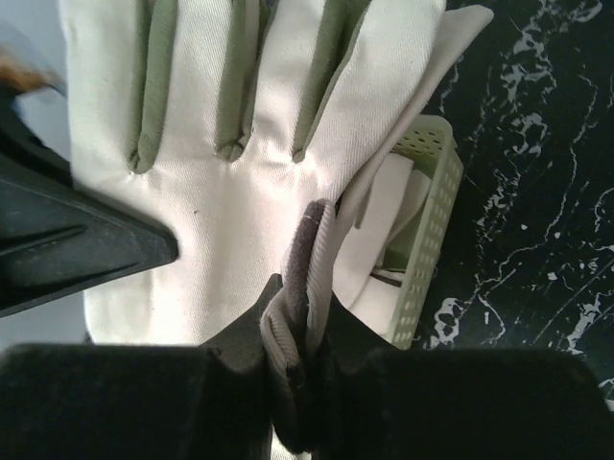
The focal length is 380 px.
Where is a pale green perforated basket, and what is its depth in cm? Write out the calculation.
Position in the image: (429, 144)
Endpoints: (413, 338), (431, 116)
Span in the image = sqrt((431 - 413)**2 + (338 - 116)**2) = 223 px
Actual span ~ 21.0 cm
Depth = focal length * actual span / span in the image = 380 * 21.0 / 223 = 35.8 cm
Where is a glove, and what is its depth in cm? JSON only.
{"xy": [221, 117], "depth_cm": 13.8}
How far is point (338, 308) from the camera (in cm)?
10.6
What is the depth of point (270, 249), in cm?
14.6
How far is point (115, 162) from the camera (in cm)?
14.2
